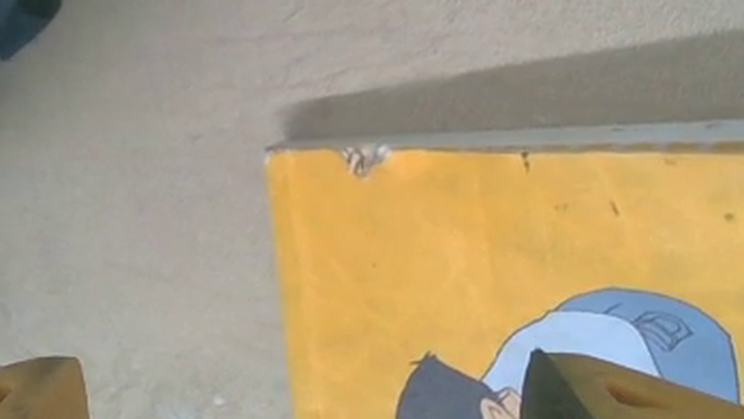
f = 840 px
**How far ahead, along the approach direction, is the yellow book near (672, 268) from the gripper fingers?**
0.052 m

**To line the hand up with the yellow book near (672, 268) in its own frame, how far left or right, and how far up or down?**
Right 0.065 m, down 0.023 m

